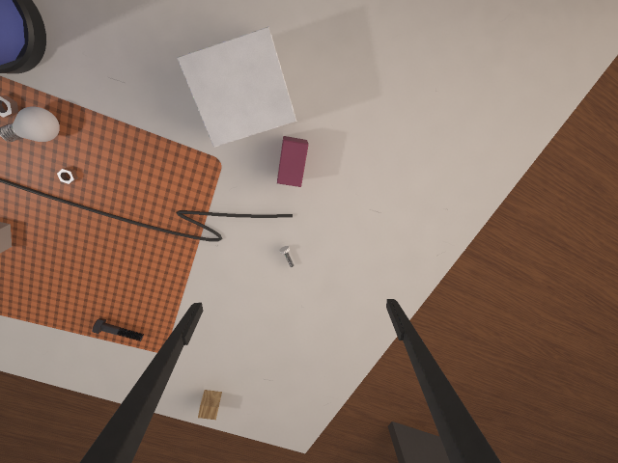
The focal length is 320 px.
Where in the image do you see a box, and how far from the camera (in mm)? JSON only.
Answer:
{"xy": [238, 87], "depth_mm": 295}

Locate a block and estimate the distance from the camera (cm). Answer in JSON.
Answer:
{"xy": [293, 161], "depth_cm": 35.9}

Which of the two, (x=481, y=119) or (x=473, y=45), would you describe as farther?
(x=481, y=119)

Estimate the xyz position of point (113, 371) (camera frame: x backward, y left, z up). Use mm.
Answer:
(-510, 312, -224)

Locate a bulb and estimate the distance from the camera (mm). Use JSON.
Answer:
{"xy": [31, 125], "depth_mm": 327}

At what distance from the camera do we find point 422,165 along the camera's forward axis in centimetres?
40.7

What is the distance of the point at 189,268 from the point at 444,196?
0.36 metres

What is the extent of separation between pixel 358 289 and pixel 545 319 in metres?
1.31

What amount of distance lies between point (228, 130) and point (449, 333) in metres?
1.35

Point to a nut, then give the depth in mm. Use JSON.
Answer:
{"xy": [65, 177], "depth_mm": 381}

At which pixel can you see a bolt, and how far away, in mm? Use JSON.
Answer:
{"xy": [285, 252], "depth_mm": 428}

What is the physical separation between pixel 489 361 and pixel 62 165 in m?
1.66

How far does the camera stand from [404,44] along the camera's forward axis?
351mm

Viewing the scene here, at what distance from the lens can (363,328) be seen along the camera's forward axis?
50.7cm

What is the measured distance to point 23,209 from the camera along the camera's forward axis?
396mm

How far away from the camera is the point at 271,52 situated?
0.936ft

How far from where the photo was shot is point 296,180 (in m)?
0.37

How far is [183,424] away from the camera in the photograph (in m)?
1.47

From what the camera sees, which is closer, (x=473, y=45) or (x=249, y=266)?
(x=473, y=45)

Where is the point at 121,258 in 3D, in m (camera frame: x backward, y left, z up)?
(-0.432, 0.254, -0.037)

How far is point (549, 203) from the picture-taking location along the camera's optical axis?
3.731 ft

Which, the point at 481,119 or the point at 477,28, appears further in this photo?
the point at 481,119
